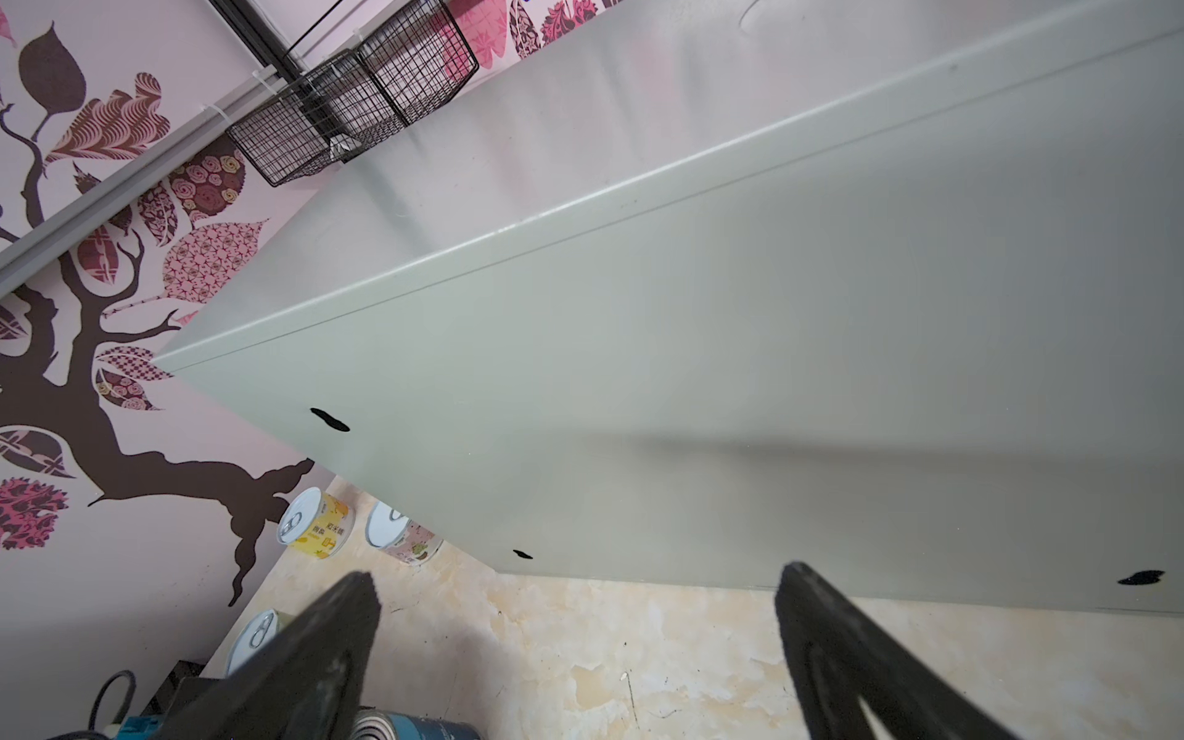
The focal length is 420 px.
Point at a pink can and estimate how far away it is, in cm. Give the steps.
Position in the image: (396, 535)
Endpoints: (368, 518), (431, 556)
Apparent span = √((431 - 368)² + (556 - 518)²) = 74 px
True span ≈ 8.7 cm
Distance from the camera = focal length · true span / apparent span = 420 · 8.7 / 74 = 49.4 cm
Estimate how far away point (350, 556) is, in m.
0.57
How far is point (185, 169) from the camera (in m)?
0.59
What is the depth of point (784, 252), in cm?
11.4
